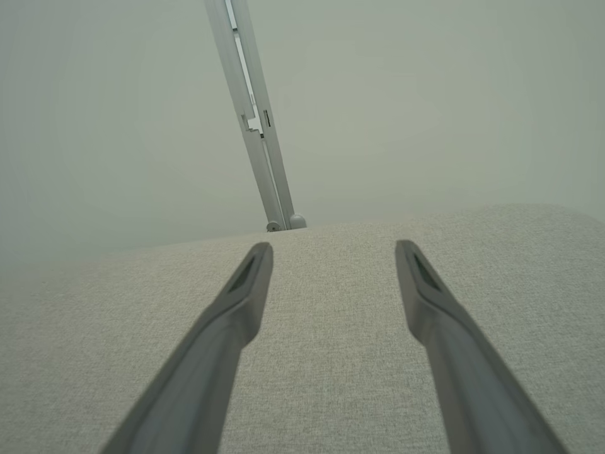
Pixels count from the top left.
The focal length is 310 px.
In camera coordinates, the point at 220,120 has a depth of 699mm.
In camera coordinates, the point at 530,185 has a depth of 686mm.
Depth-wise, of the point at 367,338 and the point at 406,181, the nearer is the point at 367,338.
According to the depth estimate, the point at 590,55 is 551mm from the camera.
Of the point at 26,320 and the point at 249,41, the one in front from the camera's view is the point at 26,320.
